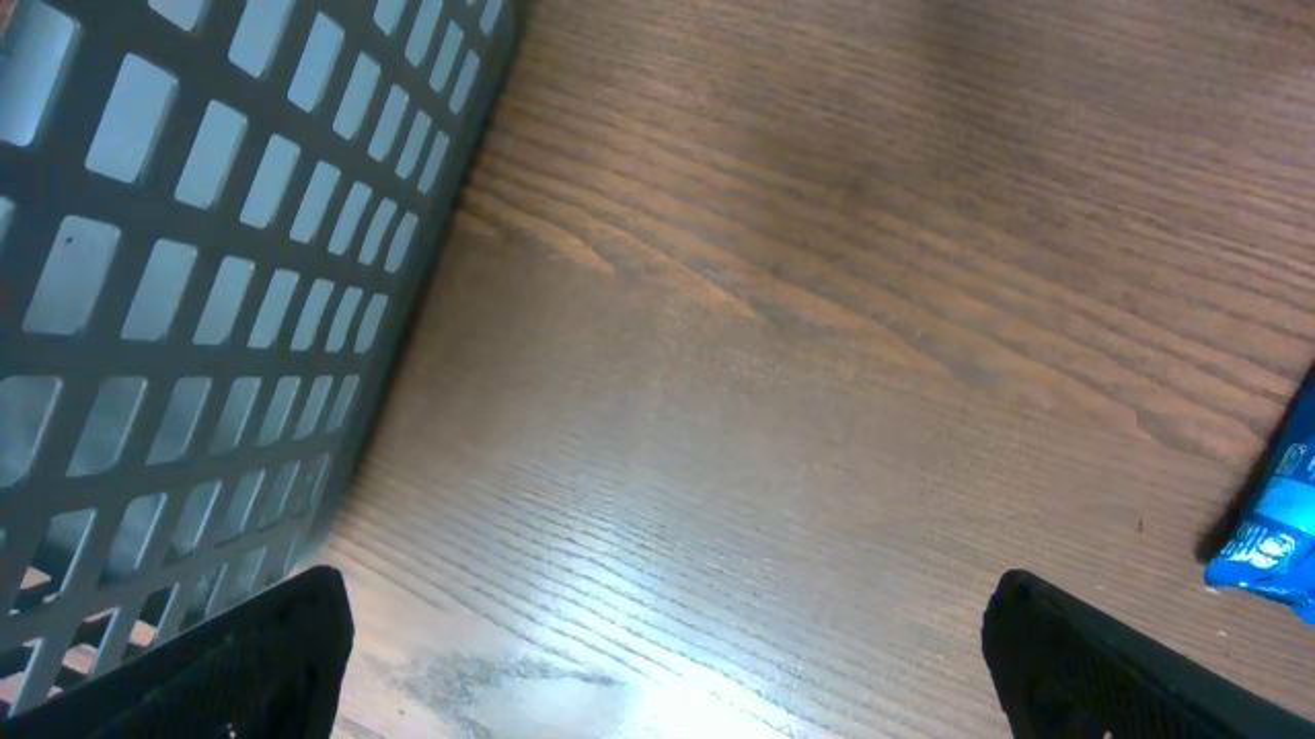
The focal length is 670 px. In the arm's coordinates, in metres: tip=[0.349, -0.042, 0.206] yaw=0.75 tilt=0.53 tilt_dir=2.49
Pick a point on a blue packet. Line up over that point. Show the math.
Blue packet: pixel (1262, 563)
Spot straight below the gripper: (706, 473)
Offset right in the picture ≈ 0.224 m
Offset up in the picture ≈ -0.031 m
Picture right, in the arm's axes = (cos(yaw), sin(yaw)) = (cos(0.75), sin(0.75)) = (0.732, 0.682)
Picture up, in the arm's axes = (-sin(yaw), cos(yaw)) = (-0.682, 0.732)
Move = offset right · picture right + offset up · picture up = 0.224 · (0.732, 0.682) + (-0.031) · (-0.682, 0.732) = (0.185, 0.130) m
Target = tip + move = (0.349, -0.042) + (0.185, 0.130) = (0.534, 0.088) m
Length of the move = √(0.185² + 0.130²) = 0.226 m
Already lined up (within 0.02 m)? 0.226 ≥ 0.02, so no
